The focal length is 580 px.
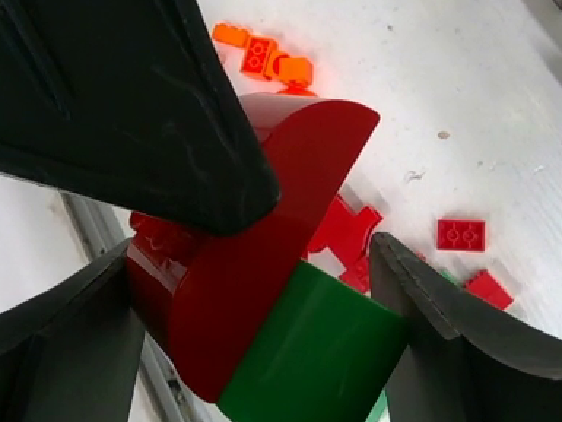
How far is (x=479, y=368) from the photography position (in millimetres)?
70

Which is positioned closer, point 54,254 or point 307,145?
point 307,145

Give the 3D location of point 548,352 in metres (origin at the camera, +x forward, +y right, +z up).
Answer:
(0.074, 0.034, -0.018)

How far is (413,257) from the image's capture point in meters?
0.124

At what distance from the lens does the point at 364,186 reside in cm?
32.9

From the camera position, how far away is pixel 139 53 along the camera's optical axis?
0.279 ft

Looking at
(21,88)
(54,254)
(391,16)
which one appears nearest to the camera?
(21,88)

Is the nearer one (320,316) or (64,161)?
(64,161)

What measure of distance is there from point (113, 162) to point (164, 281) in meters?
0.029

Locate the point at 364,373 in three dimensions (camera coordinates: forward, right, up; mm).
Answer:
(106, 15, -29)

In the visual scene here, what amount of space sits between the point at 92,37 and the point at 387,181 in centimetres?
25.8

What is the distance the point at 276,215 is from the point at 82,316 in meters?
0.037

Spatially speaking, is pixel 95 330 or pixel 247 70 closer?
pixel 95 330

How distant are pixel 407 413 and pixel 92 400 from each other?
58mm

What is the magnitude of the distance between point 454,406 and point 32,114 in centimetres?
7.0

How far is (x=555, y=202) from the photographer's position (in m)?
0.293

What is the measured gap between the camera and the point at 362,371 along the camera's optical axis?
0.106m

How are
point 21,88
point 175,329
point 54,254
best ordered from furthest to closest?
1. point 54,254
2. point 175,329
3. point 21,88

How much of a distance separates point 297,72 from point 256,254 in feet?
0.808

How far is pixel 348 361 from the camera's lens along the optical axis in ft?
0.345

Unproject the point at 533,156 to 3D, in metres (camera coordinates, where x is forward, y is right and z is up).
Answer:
(0.298, 0.131, 0.028)

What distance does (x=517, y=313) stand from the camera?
298mm

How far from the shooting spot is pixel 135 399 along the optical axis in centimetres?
37.6
